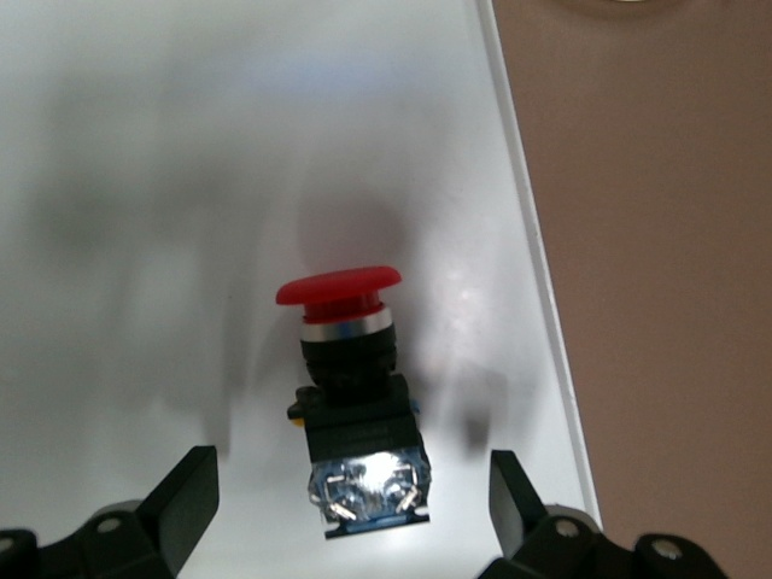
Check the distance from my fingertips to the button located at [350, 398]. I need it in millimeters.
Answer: 37 millimeters.
